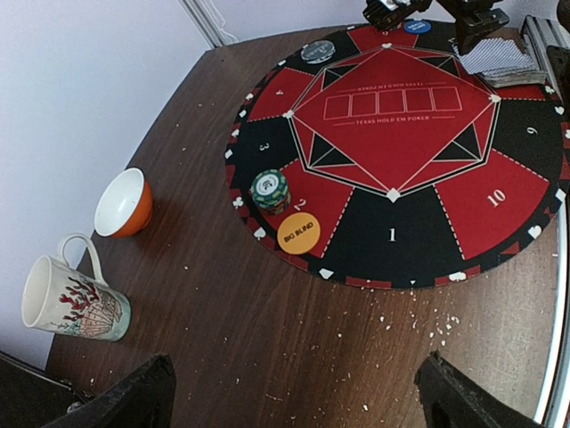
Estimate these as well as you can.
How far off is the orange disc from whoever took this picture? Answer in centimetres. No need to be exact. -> Around 32 centimeters.
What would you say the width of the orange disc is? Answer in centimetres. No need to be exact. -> It measures about 5 centimeters.
